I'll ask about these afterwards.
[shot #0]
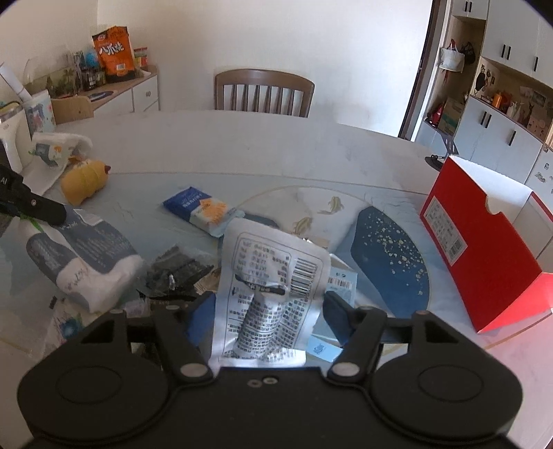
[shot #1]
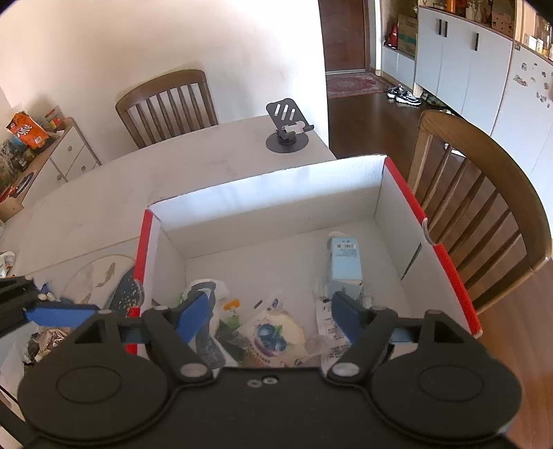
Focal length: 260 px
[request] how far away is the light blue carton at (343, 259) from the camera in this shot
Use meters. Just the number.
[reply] 0.25
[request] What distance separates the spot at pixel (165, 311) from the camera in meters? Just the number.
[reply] 0.09
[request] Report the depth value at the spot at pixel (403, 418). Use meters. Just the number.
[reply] 0.04
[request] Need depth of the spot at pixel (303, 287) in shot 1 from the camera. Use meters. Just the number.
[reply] 0.29
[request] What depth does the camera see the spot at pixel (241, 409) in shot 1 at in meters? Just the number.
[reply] 0.04
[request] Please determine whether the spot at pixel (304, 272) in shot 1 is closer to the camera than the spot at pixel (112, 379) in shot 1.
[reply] No.
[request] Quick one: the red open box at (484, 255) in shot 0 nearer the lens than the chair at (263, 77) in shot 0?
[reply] Yes.
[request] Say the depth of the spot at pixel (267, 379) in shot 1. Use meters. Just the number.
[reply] 0.05
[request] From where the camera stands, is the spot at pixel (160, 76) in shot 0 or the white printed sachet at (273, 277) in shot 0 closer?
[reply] white printed sachet at (273, 277) in shot 0
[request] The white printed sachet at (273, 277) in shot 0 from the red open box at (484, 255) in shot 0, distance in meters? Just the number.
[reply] 0.22
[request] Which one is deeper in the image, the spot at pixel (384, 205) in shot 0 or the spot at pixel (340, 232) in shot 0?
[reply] spot at pixel (384, 205) in shot 0
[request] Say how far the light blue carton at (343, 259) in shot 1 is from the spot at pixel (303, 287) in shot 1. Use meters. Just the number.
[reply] 0.06
